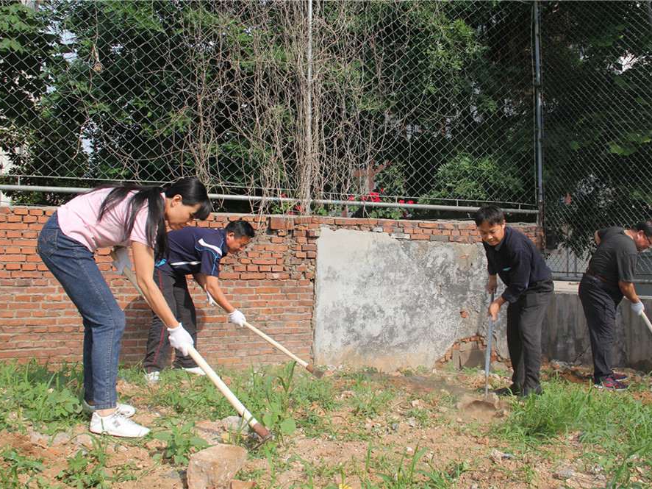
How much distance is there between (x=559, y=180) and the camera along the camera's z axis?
5852mm

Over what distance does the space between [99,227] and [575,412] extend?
3.12 meters

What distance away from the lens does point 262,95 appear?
5026 mm

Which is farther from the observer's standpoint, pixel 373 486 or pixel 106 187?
pixel 106 187

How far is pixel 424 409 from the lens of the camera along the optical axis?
3.57 m

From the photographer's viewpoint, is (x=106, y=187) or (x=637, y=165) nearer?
(x=106, y=187)

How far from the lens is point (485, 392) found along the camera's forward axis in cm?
401

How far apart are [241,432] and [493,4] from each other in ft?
17.6

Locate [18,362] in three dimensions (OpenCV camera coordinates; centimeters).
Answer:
(-247, 95, 407)

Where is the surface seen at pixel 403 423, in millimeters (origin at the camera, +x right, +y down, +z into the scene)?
(520, 1189, 3306)

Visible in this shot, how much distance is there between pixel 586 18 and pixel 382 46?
244 centimetres

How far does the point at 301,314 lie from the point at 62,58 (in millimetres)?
3228

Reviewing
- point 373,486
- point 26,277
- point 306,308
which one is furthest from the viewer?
point 306,308

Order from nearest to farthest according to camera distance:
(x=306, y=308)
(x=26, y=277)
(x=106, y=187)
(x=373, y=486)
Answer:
(x=373, y=486) → (x=106, y=187) → (x=26, y=277) → (x=306, y=308)

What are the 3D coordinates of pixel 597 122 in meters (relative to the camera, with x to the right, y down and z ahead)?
(3.05, -1.37, 5.52)

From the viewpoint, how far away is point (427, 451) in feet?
9.37

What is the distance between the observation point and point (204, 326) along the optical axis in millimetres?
4589

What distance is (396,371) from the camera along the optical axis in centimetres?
509

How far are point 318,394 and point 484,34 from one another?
476 centimetres

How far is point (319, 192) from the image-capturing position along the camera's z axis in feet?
16.7

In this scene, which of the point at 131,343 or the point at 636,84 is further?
the point at 636,84

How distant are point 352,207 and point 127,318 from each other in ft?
7.97

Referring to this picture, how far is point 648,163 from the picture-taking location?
507 centimetres
